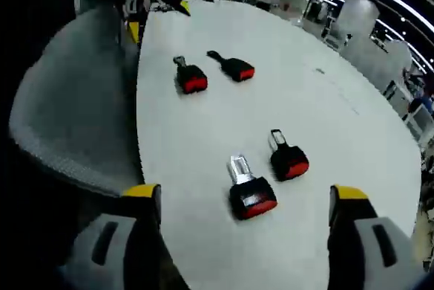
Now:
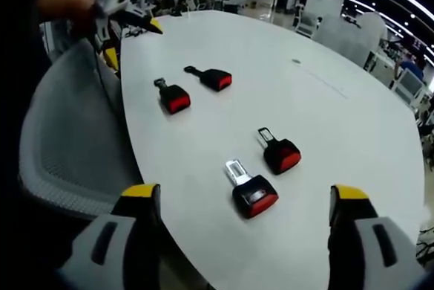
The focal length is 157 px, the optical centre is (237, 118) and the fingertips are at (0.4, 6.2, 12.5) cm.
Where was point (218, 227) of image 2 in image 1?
[209, 224]
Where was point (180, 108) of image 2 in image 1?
[196, 90]
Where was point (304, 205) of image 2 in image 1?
[304, 214]
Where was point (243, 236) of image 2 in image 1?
[234, 238]
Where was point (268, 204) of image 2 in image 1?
[266, 209]
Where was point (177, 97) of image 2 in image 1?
[195, 78]
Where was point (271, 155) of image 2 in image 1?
[279, 159]
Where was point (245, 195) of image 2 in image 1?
[243, 195]
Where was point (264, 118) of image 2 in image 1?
[278, 118]
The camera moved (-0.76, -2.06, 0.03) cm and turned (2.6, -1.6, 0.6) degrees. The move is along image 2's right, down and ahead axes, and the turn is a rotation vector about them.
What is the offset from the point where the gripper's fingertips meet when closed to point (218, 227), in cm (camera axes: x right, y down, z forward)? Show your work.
In image 1: (209, 224)
Lens distortion: too large to triangulate
Estimated depth ≈ 16.7 cm
Right of the camera ≈ -2.4 cm
Down from the camera ≈ 14.2 cm
From the fingertips = (right, down, depth) - fingertips = (-2.4, 14.2, 16.7) - (0.4, 6.2, 12.5) = (-2.8, 8.0, 4.2) cm
Between the fingers? no
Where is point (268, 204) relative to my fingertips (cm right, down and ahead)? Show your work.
In image 1: (266, 209)
Lens distortion: too large to triangulate
Estimated depth ≈ 18.2 cm
Right of the camera ≈ 4.2 cm
Down from the camera ≈ 11.4 cm
From the fingertips = (right, down, depth) - fingertips = (4.2, 11.4, 18.2) - (0.4, 6.2, 12.5) = (3.8, 5.2, 5.7) cm
Between the fingers? no
